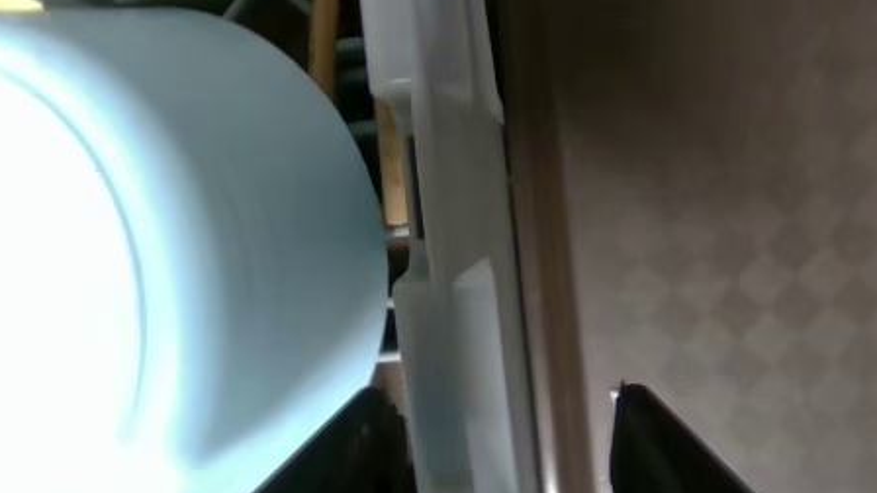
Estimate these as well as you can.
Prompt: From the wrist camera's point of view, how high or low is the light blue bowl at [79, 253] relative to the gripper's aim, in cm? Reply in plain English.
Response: Roughly 2.1cm up.

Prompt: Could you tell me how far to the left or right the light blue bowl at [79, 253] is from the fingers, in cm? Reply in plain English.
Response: Should be 6.3cm to the left.

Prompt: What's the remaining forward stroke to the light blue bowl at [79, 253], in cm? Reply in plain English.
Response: About 1.3cm along the axis.

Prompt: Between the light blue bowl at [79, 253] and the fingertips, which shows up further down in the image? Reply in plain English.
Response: In the image, the fingertips appear further down.

